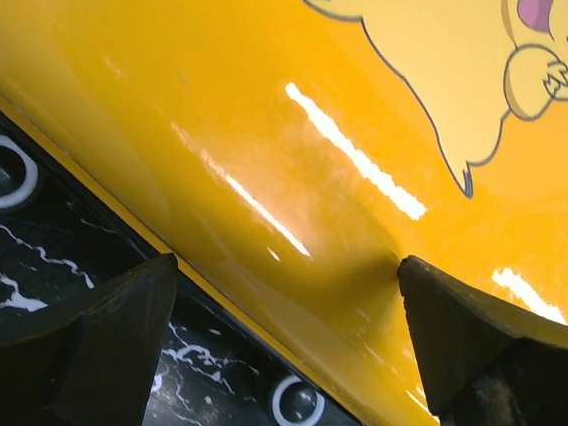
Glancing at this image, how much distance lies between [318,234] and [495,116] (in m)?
0.10

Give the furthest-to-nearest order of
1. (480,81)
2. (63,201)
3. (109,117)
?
(63,201), (480,81), (109,117)

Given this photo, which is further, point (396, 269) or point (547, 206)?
point (547, 206)

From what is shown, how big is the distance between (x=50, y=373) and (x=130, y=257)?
0.853ft

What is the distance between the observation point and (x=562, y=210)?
0.606 ft

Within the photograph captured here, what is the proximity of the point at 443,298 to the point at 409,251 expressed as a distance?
0.05 m

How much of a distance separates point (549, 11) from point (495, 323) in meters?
0.18

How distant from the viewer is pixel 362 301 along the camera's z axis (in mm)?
145

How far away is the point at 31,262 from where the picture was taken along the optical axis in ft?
0.96

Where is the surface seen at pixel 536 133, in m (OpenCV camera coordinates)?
(0.120, -0.038, 0.181)

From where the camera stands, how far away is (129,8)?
0.12 meters

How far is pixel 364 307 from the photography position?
0.14 m

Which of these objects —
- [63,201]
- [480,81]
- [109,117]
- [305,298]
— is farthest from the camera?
[63,201]

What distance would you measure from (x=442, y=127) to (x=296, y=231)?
0.08m

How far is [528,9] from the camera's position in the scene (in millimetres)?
183

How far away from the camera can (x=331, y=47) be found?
5.57 inches

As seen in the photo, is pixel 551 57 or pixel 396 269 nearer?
pixel 396 269

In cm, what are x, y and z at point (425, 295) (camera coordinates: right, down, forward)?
(4.4, 2.6, 12.1)

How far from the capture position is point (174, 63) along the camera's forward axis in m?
0.12

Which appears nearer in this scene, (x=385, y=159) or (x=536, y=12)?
(x=385, y=159)

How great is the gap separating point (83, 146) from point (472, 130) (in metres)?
0.15

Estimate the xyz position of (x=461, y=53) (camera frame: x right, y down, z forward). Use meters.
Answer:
(0.077, -0.069, 0.166)

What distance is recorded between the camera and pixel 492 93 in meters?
0.17
